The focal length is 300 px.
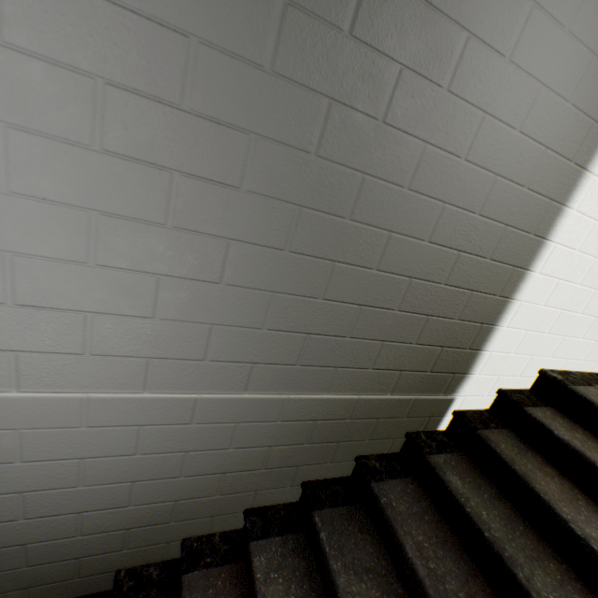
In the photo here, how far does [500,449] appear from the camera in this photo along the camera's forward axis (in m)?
1.66

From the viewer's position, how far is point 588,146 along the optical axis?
134 centimetres

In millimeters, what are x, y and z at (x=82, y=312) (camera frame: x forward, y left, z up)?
(972, 703, -44)

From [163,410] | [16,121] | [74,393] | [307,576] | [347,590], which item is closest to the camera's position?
[16,121]

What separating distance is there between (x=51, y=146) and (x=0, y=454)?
1.11 meters

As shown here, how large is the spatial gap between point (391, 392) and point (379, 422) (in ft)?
0.72

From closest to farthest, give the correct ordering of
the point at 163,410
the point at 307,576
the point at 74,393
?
the point at 74,393 < the point at 163,410 < the point at 307,576

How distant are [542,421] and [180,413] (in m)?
1.97

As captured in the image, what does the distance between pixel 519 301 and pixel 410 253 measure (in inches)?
33.7

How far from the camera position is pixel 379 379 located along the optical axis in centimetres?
157

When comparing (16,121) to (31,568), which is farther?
(31,568)

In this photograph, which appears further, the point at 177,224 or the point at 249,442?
the point at 249,442

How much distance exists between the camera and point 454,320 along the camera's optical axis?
155cm

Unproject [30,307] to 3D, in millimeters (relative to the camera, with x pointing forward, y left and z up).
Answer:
(920, 826, -27)

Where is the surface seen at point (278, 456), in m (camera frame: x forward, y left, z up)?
(1.58, 0.11, -0.83)

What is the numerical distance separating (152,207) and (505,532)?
201cm

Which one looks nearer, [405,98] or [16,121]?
[16,121]

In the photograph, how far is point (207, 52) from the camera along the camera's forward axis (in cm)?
79

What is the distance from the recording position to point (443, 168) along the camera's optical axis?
116cm

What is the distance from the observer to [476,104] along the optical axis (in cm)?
109

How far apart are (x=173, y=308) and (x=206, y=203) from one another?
39cm

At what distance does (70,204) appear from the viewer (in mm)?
841

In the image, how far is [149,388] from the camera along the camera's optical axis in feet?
3.83
